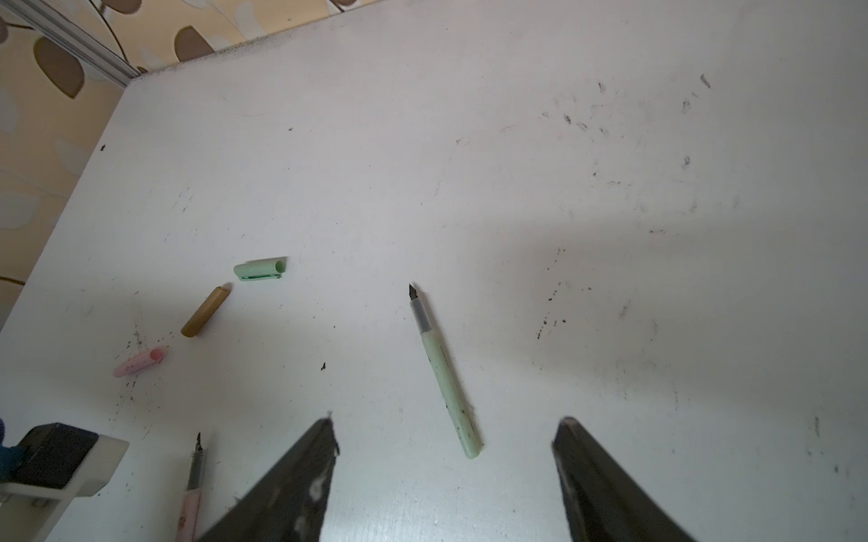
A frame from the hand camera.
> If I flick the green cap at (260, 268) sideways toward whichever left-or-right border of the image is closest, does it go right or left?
left
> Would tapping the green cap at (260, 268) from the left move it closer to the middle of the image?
yes
